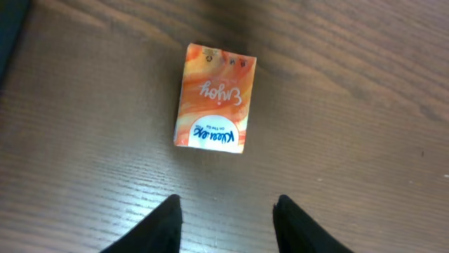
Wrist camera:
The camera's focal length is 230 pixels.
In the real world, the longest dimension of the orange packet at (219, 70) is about 74 millimetres.
